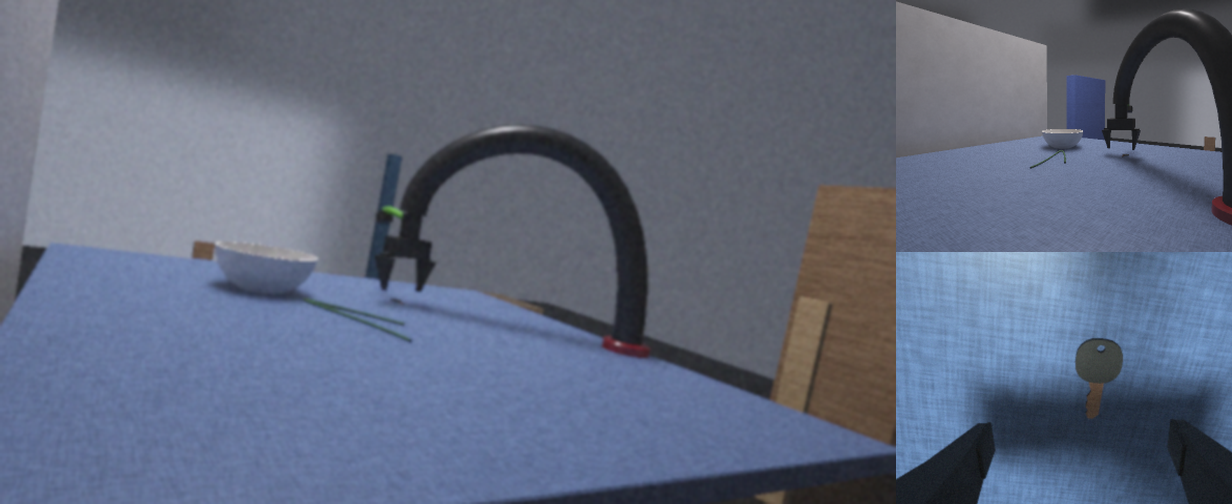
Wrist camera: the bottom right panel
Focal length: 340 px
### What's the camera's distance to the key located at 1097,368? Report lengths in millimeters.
~168 mm

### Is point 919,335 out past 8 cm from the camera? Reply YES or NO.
YES

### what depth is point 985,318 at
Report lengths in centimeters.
~16.0 cm

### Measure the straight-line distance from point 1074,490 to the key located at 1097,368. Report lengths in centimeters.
~8.6 cm

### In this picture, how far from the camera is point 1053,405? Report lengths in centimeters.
~18.2 cm

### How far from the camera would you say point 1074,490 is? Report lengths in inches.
~8.3 in

